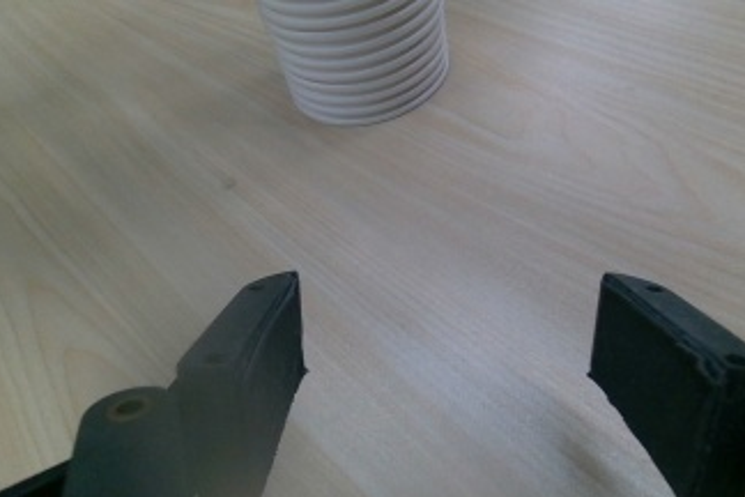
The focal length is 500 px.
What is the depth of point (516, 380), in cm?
13.4
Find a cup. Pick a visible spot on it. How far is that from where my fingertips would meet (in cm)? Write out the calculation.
Where the fingertips would meet: pixel (443, 304), depth: about 11.2 cm
Cup: pixel (362, 49), depth: about 18.0 cm
Forward = object depth - fingertip depth = 18.0 - 11.2 = 6.8 cm
Right of the fingertips: about -2.4 cm
Down from the fingertips: about -8.8 cm
Total distance = sqrt(forward^2 + right^2 + down^2) = sqrt(6.8^2 + (-2.4)^2 + (-8.8)^2) = 11.4 cm
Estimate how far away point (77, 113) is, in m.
0.25
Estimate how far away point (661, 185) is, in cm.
16.3
